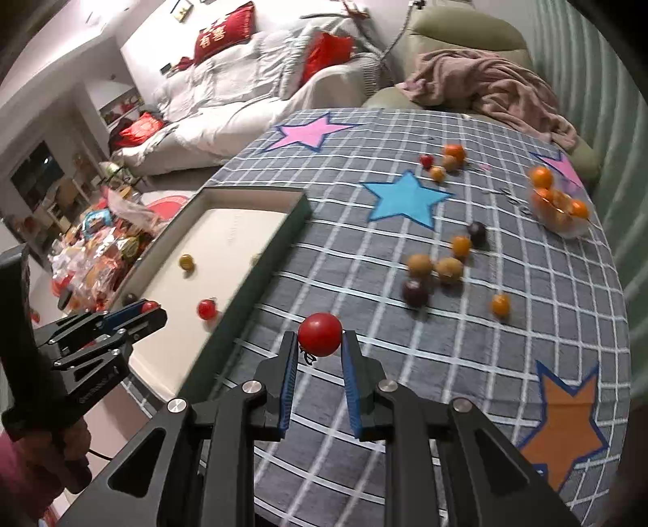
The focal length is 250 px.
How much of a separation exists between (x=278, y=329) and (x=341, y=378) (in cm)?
7.6

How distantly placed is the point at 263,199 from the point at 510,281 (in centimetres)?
33.2

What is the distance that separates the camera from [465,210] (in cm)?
27.0

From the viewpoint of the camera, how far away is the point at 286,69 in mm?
907

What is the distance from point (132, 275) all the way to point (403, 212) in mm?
386

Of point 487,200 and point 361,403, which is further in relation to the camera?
point 487,200

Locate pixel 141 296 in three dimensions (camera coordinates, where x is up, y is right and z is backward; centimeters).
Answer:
(-3.0, -26.5, -30.4)

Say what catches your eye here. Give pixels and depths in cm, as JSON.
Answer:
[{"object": "checked cloth", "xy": [466, 348], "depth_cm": 18.1}, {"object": "tray", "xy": [291, 227], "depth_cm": 28.9}]

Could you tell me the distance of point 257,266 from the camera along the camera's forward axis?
24.7 cm

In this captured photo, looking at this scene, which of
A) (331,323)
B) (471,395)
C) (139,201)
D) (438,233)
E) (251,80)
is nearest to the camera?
(331,323)

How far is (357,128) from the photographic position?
1.524 feet

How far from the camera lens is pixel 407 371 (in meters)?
0.184

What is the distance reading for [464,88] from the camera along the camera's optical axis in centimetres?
59.0

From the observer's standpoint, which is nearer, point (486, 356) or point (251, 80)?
point (486, 356)

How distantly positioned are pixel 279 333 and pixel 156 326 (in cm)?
11.4

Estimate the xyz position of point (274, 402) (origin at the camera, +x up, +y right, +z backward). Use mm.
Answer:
(-39, -14, -70)

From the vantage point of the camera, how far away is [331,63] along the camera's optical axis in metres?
0.861

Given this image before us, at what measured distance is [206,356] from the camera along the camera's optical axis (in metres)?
0.201
